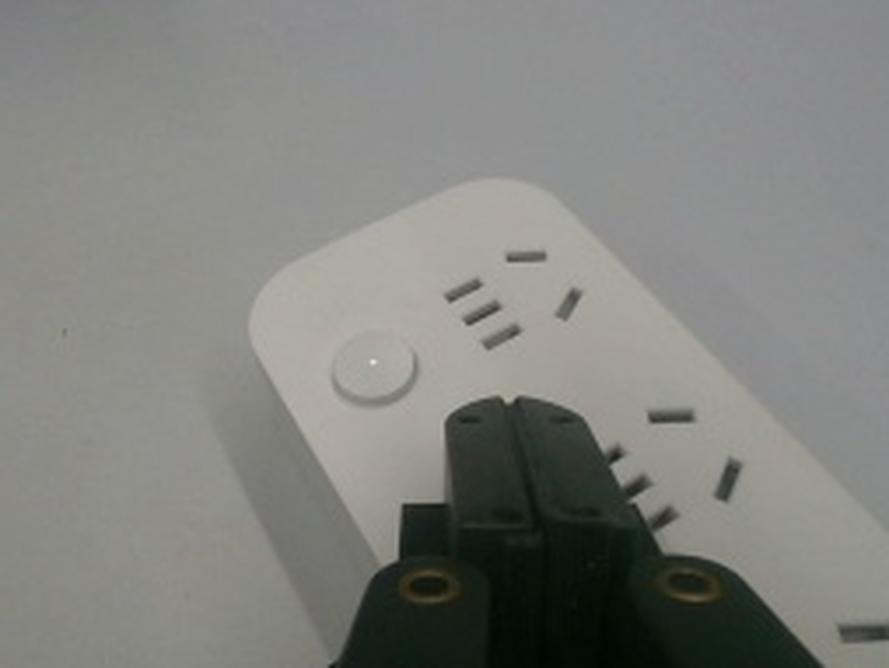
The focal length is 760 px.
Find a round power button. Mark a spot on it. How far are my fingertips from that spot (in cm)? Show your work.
Where the fingertips would meet: at (486, 456), depth: about 11.2 cm
Round power button: at (372, 368), depth: about 13.5 cm
Forward = object depth - fingertip depth = 13.5 - 11.2 = 2.3 cm
Right of the fingertips: about -1.8 cm
Down from the fingertips: about -1.4 cm
Straight-line distance = sqrt(forward^2 + right^2 + down^2) = sqrt(2.3^2 + (-1.8)^2 + (-1.4)^2) = 3.2 cm
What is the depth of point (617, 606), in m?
0.071
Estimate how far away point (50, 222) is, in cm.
20.3
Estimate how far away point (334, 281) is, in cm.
14.8
